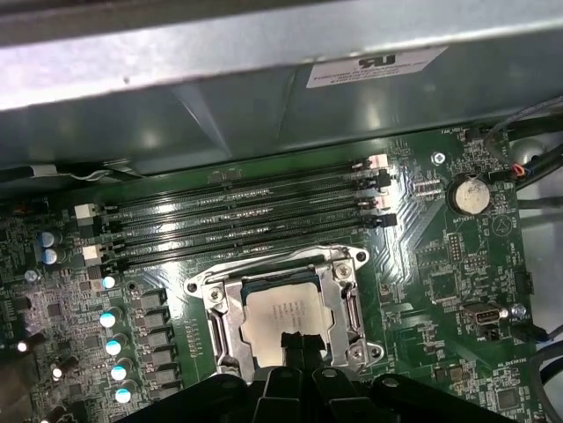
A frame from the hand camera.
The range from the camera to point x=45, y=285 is 7.4 inches.
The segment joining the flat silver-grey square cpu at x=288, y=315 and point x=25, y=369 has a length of 5.6 inches.
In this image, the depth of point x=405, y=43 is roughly 1.7 inches.
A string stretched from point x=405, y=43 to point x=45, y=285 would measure 8.3 inches.
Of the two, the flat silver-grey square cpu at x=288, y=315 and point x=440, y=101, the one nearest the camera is point x=440, y=101.
